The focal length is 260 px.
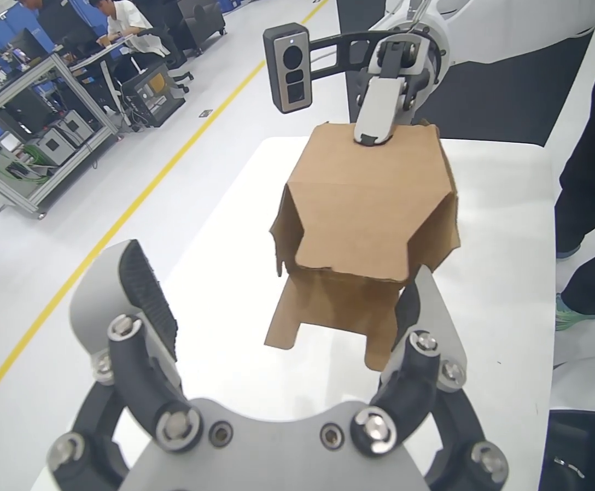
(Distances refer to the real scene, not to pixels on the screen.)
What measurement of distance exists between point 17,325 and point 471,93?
2718mm

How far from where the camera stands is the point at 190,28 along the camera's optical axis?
3301 mm

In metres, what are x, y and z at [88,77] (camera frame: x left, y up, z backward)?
(2.128, 1.728, -2.406)

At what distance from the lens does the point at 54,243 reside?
185.4 cm

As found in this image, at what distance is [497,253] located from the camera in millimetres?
379

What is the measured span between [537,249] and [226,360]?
475 millimetres

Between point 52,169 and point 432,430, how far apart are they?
3.256 metres

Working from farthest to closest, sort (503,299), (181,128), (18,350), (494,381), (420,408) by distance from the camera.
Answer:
(181,128) > (18,350) > (503,299) > (494,381) > (420,408)

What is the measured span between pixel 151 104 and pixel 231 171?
150.3 centimetres

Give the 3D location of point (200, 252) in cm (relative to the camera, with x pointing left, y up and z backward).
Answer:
(19.9, -1.4, -52.6)

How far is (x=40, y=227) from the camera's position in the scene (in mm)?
2051

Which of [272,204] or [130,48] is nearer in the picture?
[272,204]

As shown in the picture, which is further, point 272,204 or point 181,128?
point 181,128

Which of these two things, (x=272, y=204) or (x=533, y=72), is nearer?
(x=272, y=204)

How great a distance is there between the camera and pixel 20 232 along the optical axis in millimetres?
2126

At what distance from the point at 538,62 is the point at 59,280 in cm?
261.9

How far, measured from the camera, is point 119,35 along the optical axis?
230.6cm

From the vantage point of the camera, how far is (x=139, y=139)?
249.2 centimetres

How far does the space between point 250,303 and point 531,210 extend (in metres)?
0.458

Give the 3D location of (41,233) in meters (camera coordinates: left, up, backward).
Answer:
(2.216, 0.112, -2.003)

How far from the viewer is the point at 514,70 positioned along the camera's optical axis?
2.655 ft

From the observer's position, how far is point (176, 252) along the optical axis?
1.484 meters

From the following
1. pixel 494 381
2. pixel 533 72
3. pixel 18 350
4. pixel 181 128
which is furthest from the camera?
pixel 181 128
